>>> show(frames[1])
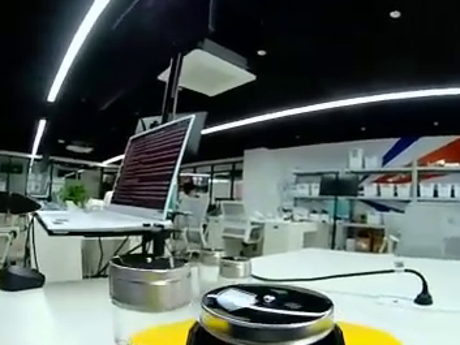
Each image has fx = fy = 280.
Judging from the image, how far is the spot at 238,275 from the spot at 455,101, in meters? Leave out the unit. 4.90
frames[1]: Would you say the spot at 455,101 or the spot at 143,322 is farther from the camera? spot at 455,101
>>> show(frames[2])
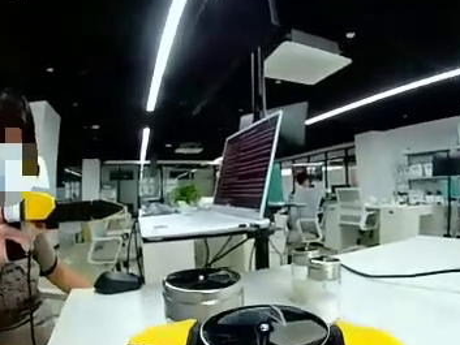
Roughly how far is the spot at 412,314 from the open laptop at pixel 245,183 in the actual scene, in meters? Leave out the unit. 0.48
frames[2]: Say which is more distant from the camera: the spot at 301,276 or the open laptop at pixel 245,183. open laptop at pixel 245,183
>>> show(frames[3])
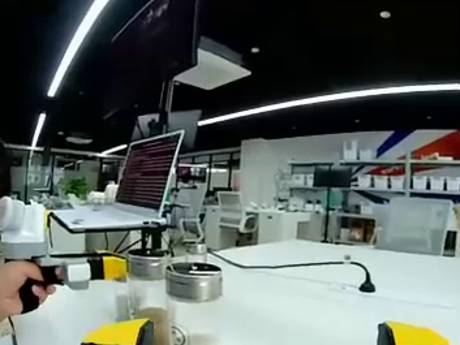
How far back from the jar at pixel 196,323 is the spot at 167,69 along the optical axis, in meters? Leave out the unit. 0.46
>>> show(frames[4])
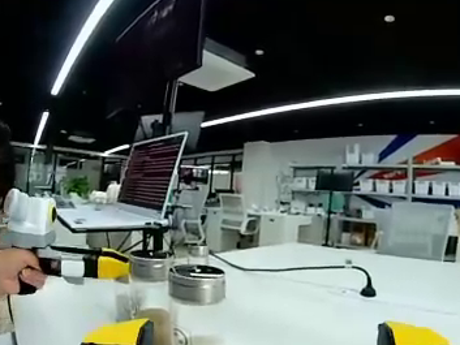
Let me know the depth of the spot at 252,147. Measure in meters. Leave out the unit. 6.06
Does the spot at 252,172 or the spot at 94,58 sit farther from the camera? spot at 252,172
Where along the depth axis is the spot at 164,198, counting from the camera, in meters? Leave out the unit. 0.70
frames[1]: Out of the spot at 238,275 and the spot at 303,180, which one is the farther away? spot at 303,180
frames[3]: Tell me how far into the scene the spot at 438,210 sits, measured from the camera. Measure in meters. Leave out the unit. 1.15
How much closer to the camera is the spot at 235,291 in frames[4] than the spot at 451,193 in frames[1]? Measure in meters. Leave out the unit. 3.03
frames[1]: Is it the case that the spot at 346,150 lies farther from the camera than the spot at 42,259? Yes.
